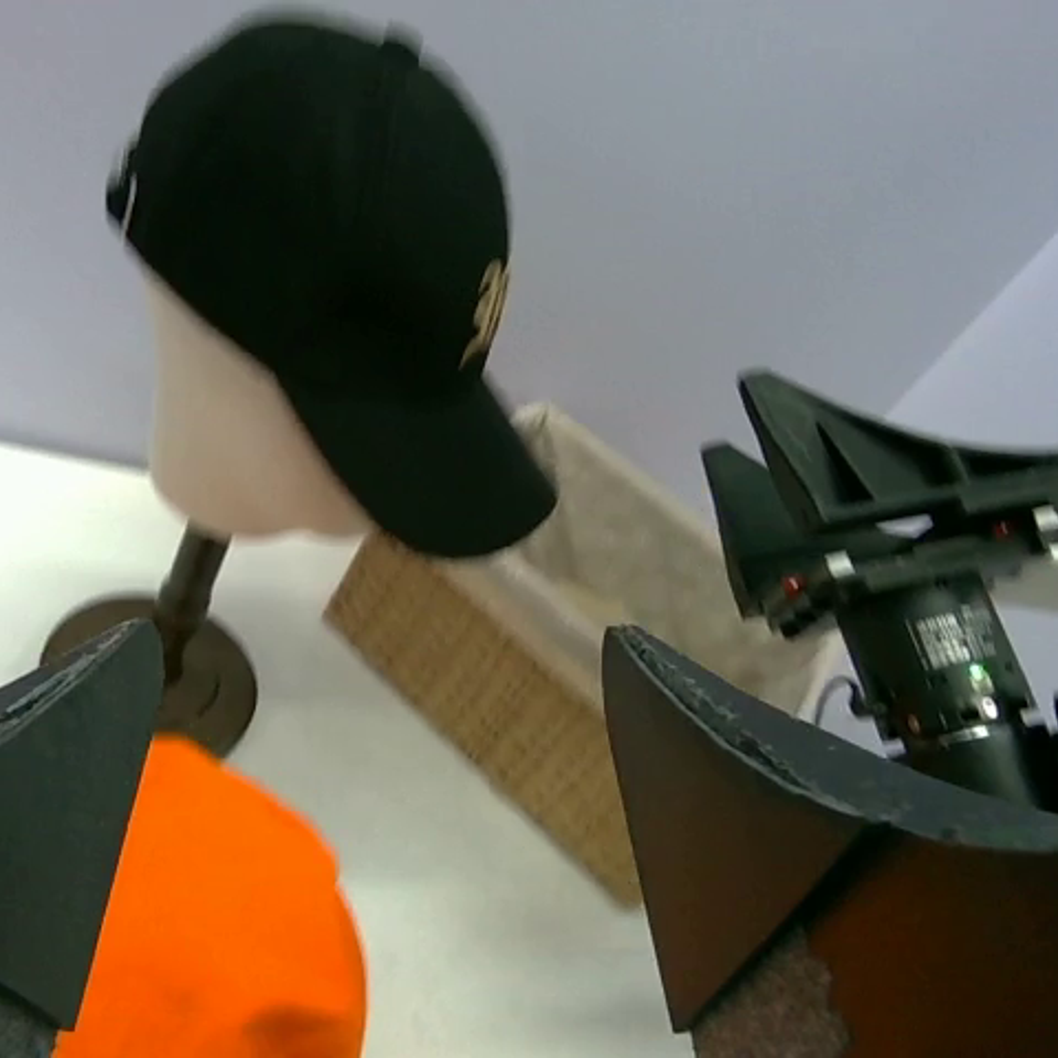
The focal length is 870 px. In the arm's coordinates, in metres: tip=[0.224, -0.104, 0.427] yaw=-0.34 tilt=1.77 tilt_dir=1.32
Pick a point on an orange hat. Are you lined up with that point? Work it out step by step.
Orange hat: pixel (230, 957)
Spot straight below the gripper: (137, 1034)
Gap right in the image ≈ 0.023 m
Gap up in the image ≈ 0.026 m
Image right, in the arm's axes = (cos(yaw), sin(yaw)) = (cos(-0.34), sin(-0.34)) = (0.943, -0.333)
Image up, in the arm's axes = (-sin(yaw), cos(yaw)) = (0.333, 0.943)
Move = gap right × image right + gap up × image up = 0.023 × (0.943, -0.333) + 0.026 × (0.333, 0.943) = (0.030, 0.017) m
Goal = tip + move = (0.224, -0.104) + (0.030, 0.017) = (0.254, -0.087) m
Distance to move = √(0.030² + 0.017²) = 0.034 m
Lined up (within 0.02 m)? 0.034 ≥ 0.02, so no
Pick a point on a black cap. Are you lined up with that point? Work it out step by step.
Black cap: pixel (309, 186)
Spot straight below the gripper: (137, 1034)
Gap right in the image ≈ -0.037 m (measured parallel to the ground, though from here the point appears right of the landing spot)
Gap up in the image ≈ 0.237 m
Image right, in the arm's axes = (cos(yaw), sin(yaw)) = (cos(-0.34), sin(-0.34)) = (0.943, -0.333)
Image up, in the arm's axes = (-sin(yaw), cos(yaw)) = (0.333, 0.943)
Move = gap right × image right + gap up × image up = -0.037 × (0.943, -0.333) + 0.237 × (0.333, 0.943) = (0.044, 0.236) m
Goal = tip + move = (0.224, -0.104) + (0.044, 0.236) = (0.268, 0.132) m
Distance to move = √(0.044² + 0.236²) = 0.240 m
Lined up (within 0.02 m)? 0.240 ≥ 0.02, so no
